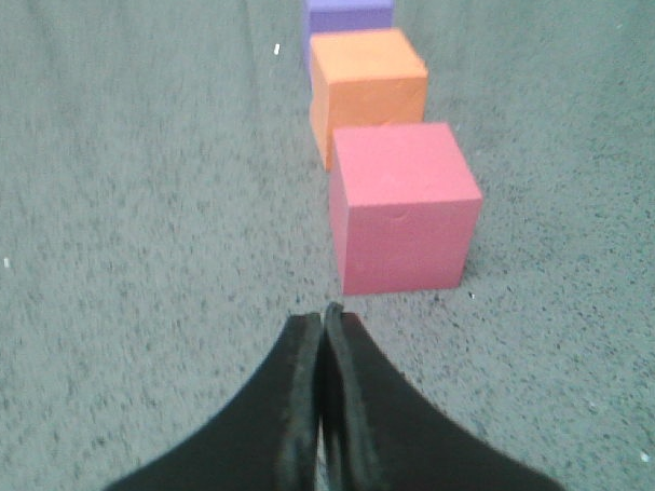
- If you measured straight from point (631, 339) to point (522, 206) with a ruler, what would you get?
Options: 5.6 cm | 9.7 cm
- 9.7 cm
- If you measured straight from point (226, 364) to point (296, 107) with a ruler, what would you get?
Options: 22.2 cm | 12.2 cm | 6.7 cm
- 22.2 cm
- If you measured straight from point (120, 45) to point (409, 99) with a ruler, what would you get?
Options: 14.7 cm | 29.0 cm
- 29.0 cm
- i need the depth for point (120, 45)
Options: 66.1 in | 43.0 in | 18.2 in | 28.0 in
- 18.2 in
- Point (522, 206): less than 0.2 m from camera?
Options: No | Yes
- No
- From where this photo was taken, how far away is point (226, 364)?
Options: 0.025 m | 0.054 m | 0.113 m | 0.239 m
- 0.239 m
